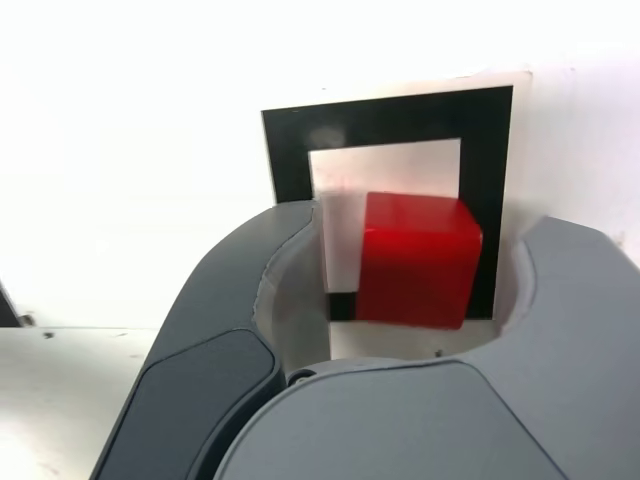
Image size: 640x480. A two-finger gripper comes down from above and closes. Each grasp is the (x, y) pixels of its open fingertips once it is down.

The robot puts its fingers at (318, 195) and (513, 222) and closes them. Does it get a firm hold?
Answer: Yes

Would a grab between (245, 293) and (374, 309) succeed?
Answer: No

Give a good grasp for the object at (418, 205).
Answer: [[335, 239], [483, 252]]

